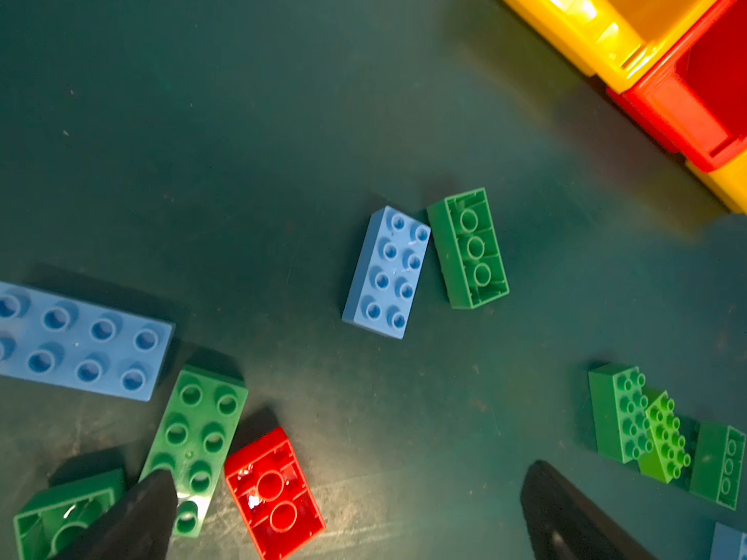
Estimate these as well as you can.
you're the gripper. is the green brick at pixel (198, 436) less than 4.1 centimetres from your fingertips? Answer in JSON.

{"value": false}

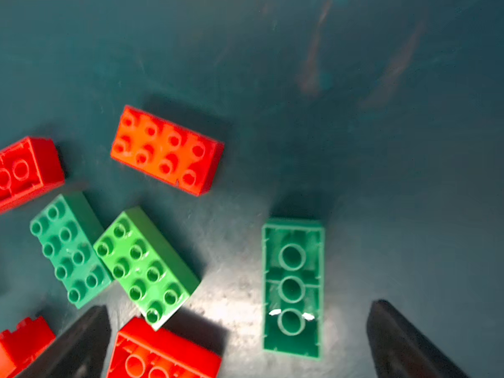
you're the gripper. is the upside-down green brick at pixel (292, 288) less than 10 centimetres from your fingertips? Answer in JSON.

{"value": true}

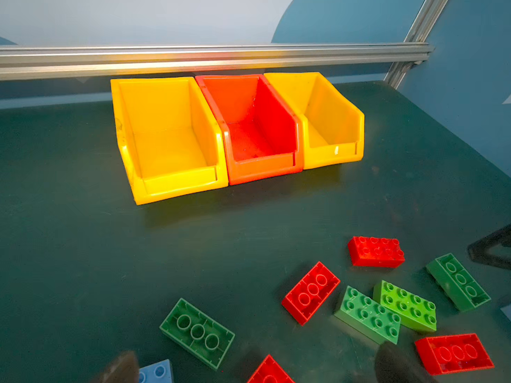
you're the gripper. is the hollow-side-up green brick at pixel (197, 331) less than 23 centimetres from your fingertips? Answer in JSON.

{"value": true}

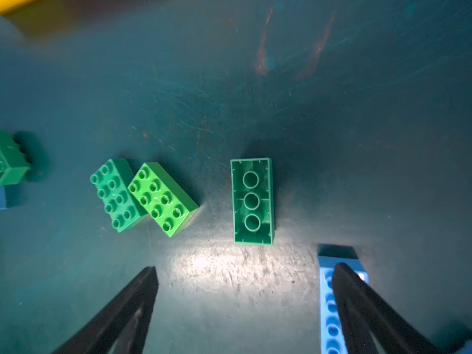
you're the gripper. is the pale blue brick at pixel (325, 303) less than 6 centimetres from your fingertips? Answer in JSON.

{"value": false}

